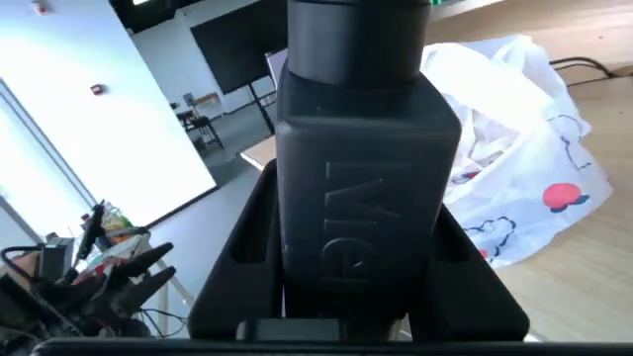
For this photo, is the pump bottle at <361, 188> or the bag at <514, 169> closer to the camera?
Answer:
pump bottle
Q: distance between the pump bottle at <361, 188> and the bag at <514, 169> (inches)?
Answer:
11.0
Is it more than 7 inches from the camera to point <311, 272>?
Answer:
No.
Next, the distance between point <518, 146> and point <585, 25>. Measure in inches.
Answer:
15.9
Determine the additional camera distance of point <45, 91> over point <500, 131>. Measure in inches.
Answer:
96.8
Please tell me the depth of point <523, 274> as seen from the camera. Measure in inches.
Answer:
10.0
